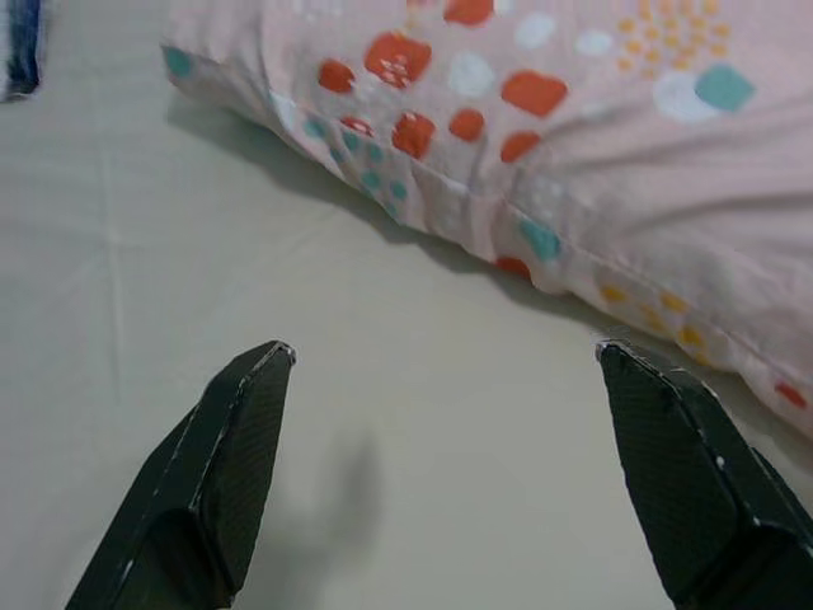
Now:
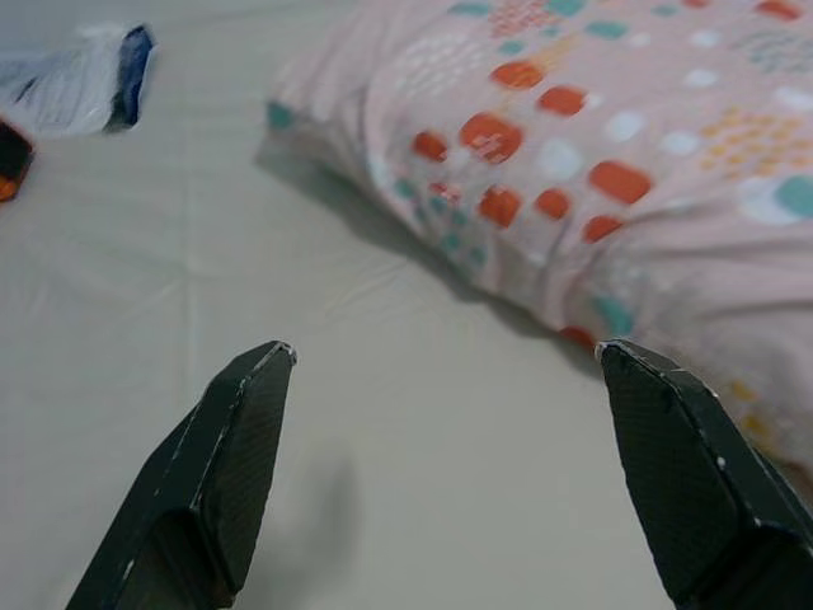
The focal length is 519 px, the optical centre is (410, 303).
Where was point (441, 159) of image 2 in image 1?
[349, 89]
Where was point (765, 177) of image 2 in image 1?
[684, 70]
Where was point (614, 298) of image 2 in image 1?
[539, 220]
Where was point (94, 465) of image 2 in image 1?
[24, 455]
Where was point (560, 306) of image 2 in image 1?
[488, 236]
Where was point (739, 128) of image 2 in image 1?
[656, 20]
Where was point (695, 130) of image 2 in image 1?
[610, 26]
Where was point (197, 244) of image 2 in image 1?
[115, 213]
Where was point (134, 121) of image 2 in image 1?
[35, 86]
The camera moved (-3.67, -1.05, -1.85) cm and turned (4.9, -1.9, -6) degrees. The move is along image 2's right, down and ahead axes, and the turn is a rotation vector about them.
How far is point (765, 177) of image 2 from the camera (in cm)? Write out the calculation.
In image 1: (684, 70)
Lens distortion: small
With the camera's turn undone = (684, 70) rotated by (-4.9, 1.9, 6) degrees = (718, 148)
Shift in x = 718 − 765 = -47 px
Pixels from centre = 718 − 410 = 308 px
Depth = (focal length × move right − pixels from centre × move ahead) ÷ shift = (519 × (-3.67) − 308 × (-1.85)) ÷ (-47) = (-1904.73 − (-569.8)) ÷ (-47) = -1334.93 ÷ (-47) = 28.4 cm
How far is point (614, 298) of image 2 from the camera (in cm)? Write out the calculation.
In image 1: (539, 220)
Lens distortion: small
With the camera's turn undone = (539, 220) rotated by (-4.9, 1.9, 6) degrees = (562, 279)
Shift in x = 562 − 614 = -52 px
Pixels from centre = 562 − 410 = 152 px
Depth = (focal length × move right − pixels from centre × move ahead) ÷ shift = (519 × (-3.67) − 152 × (-1.85)) ÷ (-52) = (-1904.73 − (-281.2)) ÷ (-52) = -1623.53 ÷ (-52) = 31.2 cm
